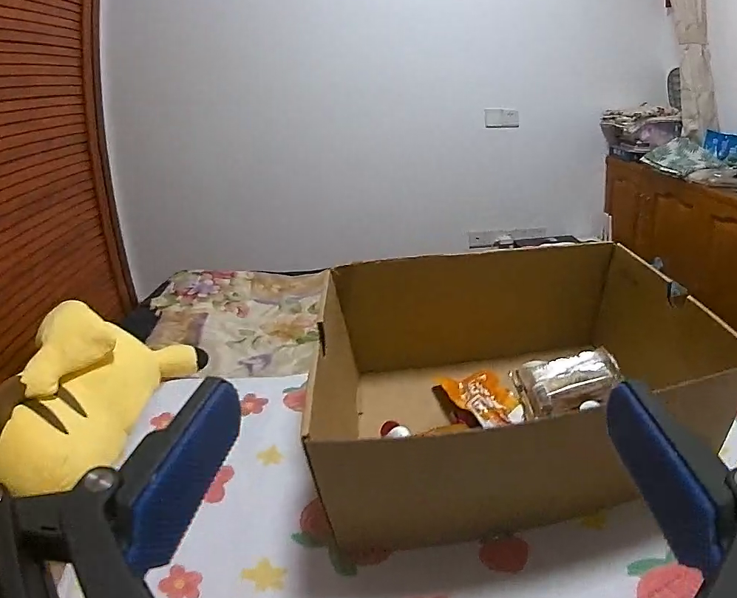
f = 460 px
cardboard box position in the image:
(474,472)
